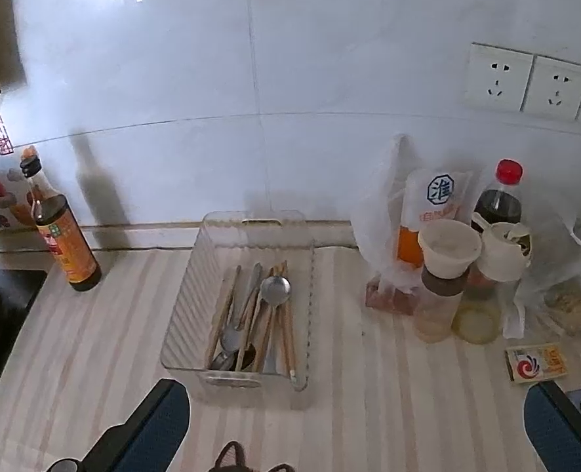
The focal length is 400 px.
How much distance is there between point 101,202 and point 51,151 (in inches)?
5.10

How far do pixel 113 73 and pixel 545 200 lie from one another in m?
0.618

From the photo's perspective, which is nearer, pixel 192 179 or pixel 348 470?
pixel 348 470

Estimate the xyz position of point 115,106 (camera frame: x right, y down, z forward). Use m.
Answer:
(-0.255, -0.185, 0.520)

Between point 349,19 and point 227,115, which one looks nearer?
point 349,19

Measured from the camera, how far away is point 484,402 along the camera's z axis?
431mm

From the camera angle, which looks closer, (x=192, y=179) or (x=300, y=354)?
(x=300, y=354)

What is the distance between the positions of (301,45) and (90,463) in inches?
18.55

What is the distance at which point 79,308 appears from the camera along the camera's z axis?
0.597 meters

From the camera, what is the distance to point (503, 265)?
1.320ft

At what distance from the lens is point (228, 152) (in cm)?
56.4

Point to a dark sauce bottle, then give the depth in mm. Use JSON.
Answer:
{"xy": [61, 229], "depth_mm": 544}

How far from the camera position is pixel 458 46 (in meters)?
0.419

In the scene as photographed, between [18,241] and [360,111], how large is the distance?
2.338 feet

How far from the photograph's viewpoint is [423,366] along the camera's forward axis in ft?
1.583

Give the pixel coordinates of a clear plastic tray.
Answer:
[189, 308]

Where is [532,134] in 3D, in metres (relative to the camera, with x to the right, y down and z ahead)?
(0.333, -0.151, 0.481)

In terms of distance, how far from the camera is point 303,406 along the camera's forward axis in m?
0.460

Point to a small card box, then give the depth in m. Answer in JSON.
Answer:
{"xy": [536, 364], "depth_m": 0.446}

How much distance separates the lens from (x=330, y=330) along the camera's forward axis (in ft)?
1.770
